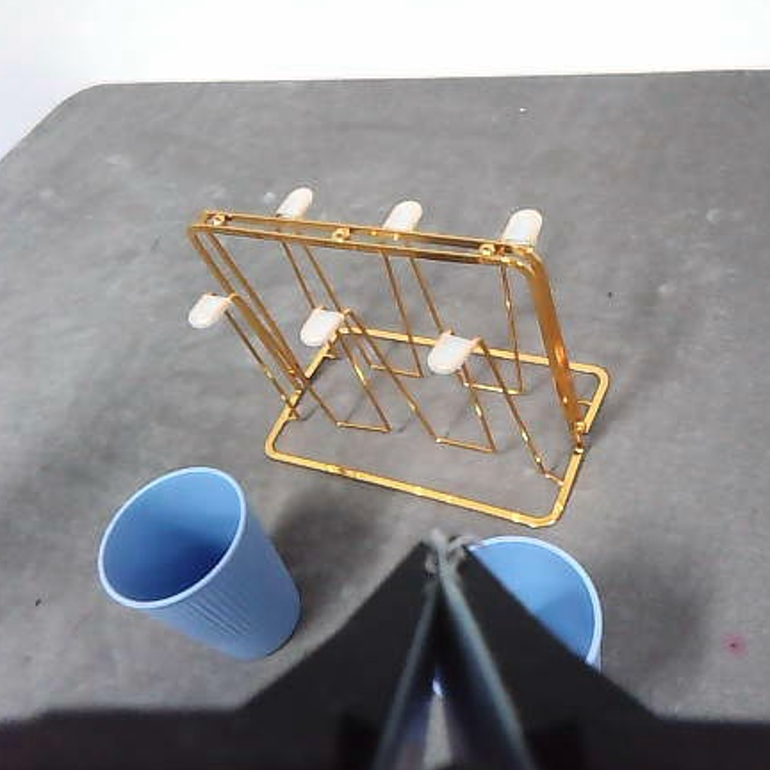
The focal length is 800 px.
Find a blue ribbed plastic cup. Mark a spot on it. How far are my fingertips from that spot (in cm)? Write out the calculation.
Where the fingertips would meet: at (455, 596), depth: about 12.3 cm
Blue ribbed plastic cup: at (188, 558), depth: about 48.9 cm
Forward = object depth - fingertip depth = 48.9 - 12.3 = 36.6 cm
Right of the fingertips: about -15.9 cm
Down from the fingertips: about 6.5 cm
Distance = sqrt(forward^2 + right^2 + down^2) = sqrt(36.6^2 + (-15.9)^2 + 6.5^2) = 40.4 cm
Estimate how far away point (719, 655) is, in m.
0.424
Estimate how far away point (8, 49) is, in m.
1.045
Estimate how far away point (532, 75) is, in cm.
80.6
